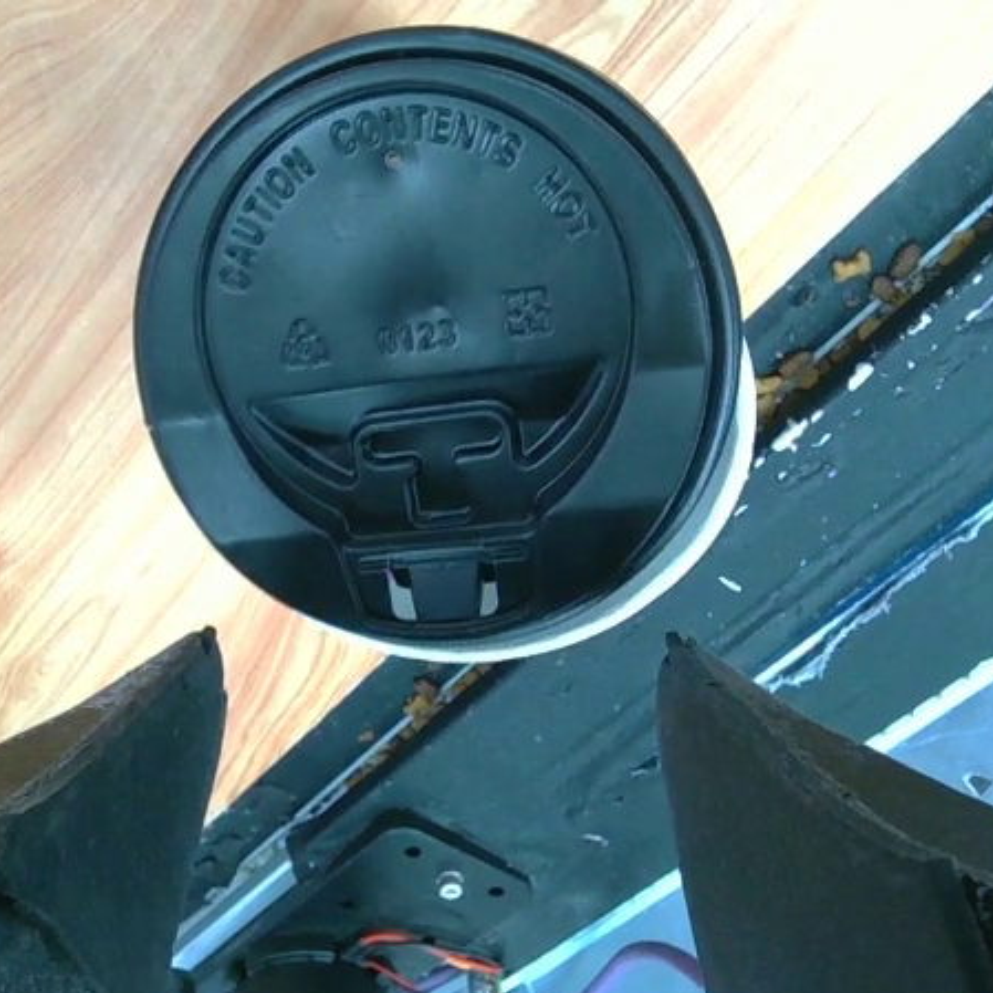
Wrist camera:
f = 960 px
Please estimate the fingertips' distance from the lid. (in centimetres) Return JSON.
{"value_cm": 4.8}
